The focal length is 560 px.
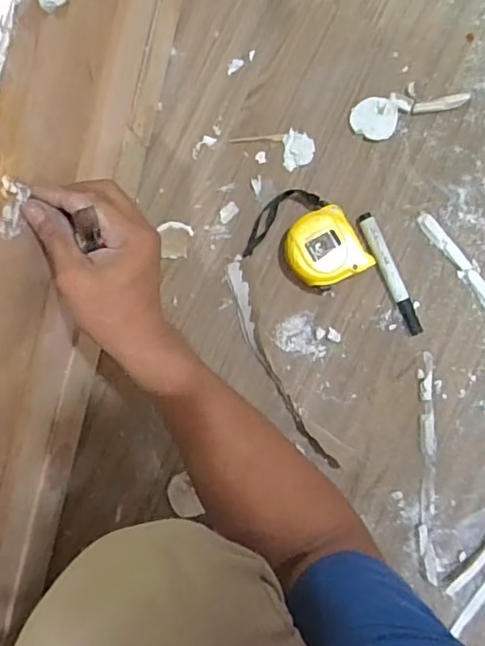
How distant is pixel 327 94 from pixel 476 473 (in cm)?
44.3

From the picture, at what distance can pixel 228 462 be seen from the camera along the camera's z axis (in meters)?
0.417

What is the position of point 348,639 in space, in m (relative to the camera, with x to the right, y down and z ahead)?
(0.058, 0.173, 0.306)

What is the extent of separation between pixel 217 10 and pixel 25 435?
1.561 feet

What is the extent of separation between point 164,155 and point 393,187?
9.81 inches

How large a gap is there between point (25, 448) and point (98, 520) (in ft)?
0.476

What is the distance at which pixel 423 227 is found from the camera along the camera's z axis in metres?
0.601

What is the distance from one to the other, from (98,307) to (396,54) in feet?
1.455

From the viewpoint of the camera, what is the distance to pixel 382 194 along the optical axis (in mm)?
602

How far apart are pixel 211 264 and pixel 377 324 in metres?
0.190

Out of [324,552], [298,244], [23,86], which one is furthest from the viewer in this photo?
[298,244]

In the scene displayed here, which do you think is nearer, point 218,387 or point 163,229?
point 218,387

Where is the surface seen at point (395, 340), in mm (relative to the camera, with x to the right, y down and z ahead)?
(165, 19, 600)

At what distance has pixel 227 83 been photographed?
60.3 centimetres

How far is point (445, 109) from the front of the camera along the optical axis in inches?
23.22

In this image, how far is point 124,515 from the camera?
59.1 centimetres

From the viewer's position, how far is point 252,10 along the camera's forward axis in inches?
23.69

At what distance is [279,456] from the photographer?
16.65 inches

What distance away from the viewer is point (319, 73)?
1.976 ft

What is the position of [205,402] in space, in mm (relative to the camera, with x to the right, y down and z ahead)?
(-27, 58, 409)

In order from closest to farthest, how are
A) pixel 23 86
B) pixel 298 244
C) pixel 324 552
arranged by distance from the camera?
1. pixel 23 86
2. pixel 324 552
3. pixel 298 244

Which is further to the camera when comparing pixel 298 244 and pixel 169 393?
pixel 298 244

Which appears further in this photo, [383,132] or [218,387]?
[383,132]
